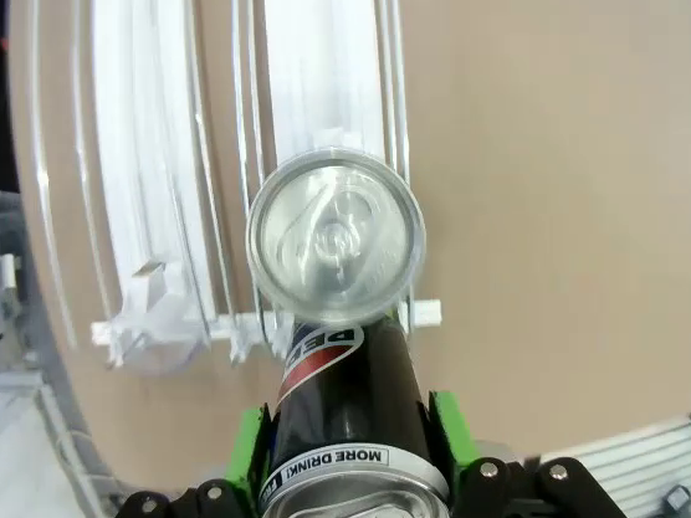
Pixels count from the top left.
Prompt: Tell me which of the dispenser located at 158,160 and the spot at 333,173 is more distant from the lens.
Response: the dispenser located at 158,160

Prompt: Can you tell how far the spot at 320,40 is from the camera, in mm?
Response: 249 mm

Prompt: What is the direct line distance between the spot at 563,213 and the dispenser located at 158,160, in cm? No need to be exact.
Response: 27 cm

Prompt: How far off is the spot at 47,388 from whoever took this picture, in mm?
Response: 1295 mm

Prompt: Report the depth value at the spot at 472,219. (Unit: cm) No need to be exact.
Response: 28 cm

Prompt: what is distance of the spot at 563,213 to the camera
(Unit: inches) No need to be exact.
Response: 11 in

